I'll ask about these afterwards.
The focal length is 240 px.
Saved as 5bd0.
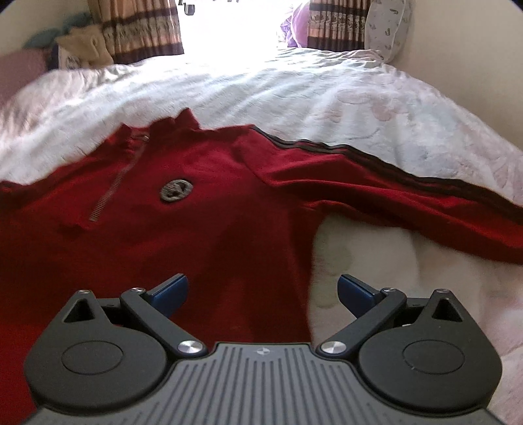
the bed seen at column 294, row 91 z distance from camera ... 0.480 m
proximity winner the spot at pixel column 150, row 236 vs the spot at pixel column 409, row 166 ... The spot at pixel column 150, row 236
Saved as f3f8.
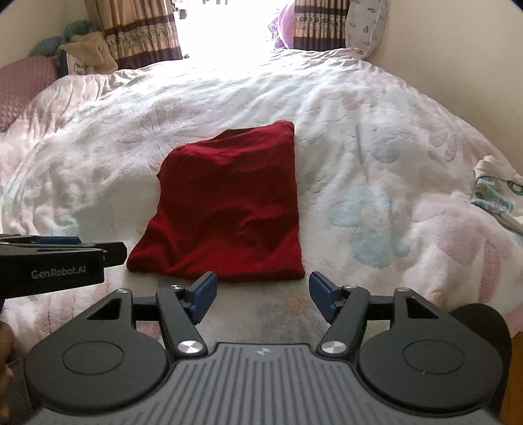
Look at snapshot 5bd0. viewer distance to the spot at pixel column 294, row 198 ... 0.202 m
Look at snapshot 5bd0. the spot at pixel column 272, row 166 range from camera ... 0.241 m
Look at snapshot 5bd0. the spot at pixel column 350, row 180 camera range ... 0.230 m
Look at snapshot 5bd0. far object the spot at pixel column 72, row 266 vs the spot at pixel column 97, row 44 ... The spot at pixel column 97, row 44
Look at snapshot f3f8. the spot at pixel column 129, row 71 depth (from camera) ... 1.149 m
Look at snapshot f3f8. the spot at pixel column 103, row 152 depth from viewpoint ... 0.520 m
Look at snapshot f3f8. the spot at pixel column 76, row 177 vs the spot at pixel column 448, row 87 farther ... The spot at pixel column 448, row 87
